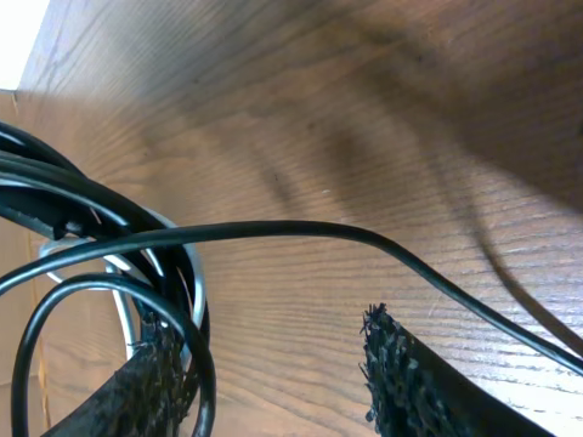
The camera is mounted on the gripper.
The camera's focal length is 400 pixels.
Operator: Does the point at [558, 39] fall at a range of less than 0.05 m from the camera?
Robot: No.
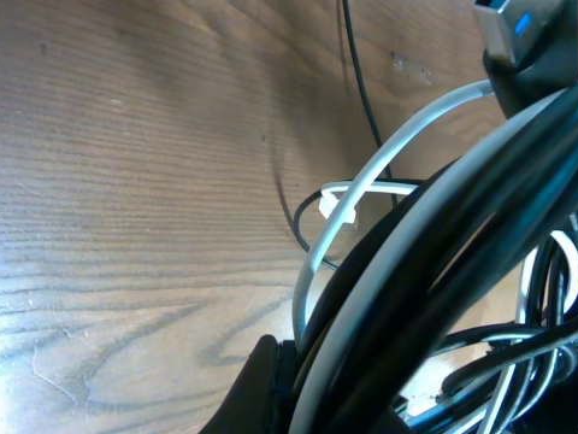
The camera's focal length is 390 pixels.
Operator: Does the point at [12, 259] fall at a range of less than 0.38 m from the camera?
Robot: Yes.
